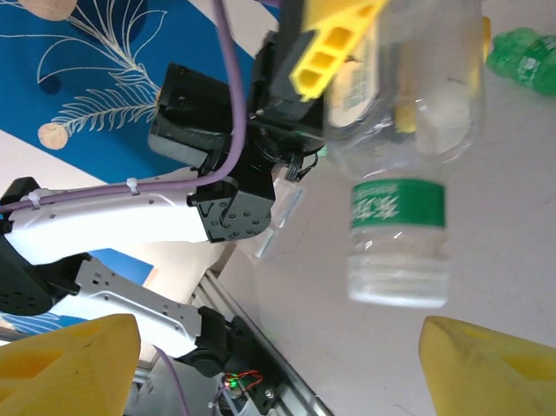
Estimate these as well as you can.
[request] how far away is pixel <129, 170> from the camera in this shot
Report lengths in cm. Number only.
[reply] 72.9
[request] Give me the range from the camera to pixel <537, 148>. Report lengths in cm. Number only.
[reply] 41.6
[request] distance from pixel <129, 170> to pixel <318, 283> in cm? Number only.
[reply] 46.1
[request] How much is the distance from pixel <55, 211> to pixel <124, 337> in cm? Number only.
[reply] 28.8
